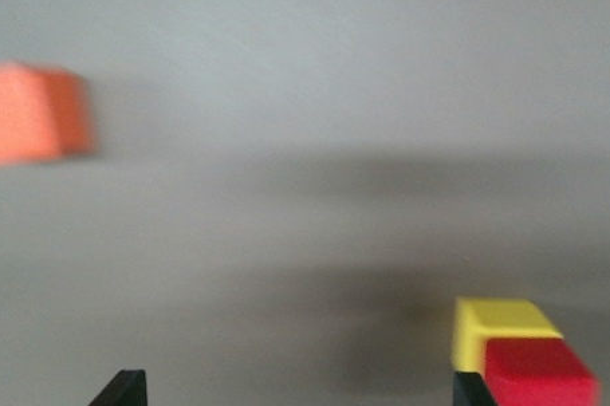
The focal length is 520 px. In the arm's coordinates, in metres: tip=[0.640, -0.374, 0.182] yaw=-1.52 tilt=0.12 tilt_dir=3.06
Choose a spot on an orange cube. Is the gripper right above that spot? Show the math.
Orange cube: at (12, 113)
Where the gripper would land: (322, 221)
Gap right in the picture ~ -0.173 m
Gap up in the picture ~ 0.079 m
Picture right, in the arm's axes = (cos(yaw), sin(yaw)) = (cos(-1.52), sin(-1.52)) = (0.051, -0.999)
Picture up, in the arm's axes = (-sin(yaw), cos(yaw)) = (0.999, 0.051)
Move = gap right * picture right + gap up * picture up = -0.173 * (0.051, -0.999) + 0.079 * (0.999, 0.051) = (0.070, 0.177) m
Goal = tip + move = (0.640, -0.374) + (0.070, 0.177) = (0.710, -0.197) m
Distance to move = sqrt(0.070**2 + 0.177**2) = 0.190 m
Lined up (within 0.02 m)? 0.190 >= 0.02, so no
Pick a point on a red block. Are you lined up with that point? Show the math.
Red block: at (546, 391)
Where the gripper would land: (322, 221)
Gap right in the picture ~ 0.115 m
Gap up in the picture ~ -0.061 m
Picture right, in the arm's axes = (cos(yaw), sin(yaw)) = (cos(-1.52), sin(-1.52)) = (0.051, -0.999)
Picture up, in the arm's axes = (-sin(yaw), cos(yaw)) = (0.999, 0.051)
Move = gap right * picture right + gap up * picture up = 0.115 * (0.051, -0.999) + (-0.061) * (0.999, 0.051) = (-0.055, -0.118) m
Goal = tip + move = (0.640, -0.374) + (-0.055, -0.118) = (0.585, -0.492) m
Distance to move = sqrt((-0.055)**2 + (-0.118)**2) = 0.130 m
Lined up (within 0.02 m)? 0.130 >= 0.02, so no
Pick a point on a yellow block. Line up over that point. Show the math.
Yellow block: at (483, 320)
Where the gripper would land: (322, 221)
Gap right in the picture ~ 0.099 m
Gap up in the picture ~ -0.054 m
Picture right, in the arm's axes = (cos(yaw), sin(yaw)) = (cos(-1.52), sin(-1.52)) = (0.051, -0.999)
Picture up, in the arm's axes = (-sin(yaw), cos(yaw)) = (0.999, 0.051)
Move = gap right * picture right + gap up * picture up = 0.099 * (0.051, -0.999) + (-0.054) * (0.999, 0.051) = (-0.049, -0.102) m
Goal = tip + move = (0.640, -0.374) + (-0.049, -0.102) = (0.591, -0.476) m
Distance to move = sqrt((-0.049)**2 + (-0.102)**2) = 0.113 m
Lined up before moving (within 0.02 m)? 0.113 >= 0.02, so no
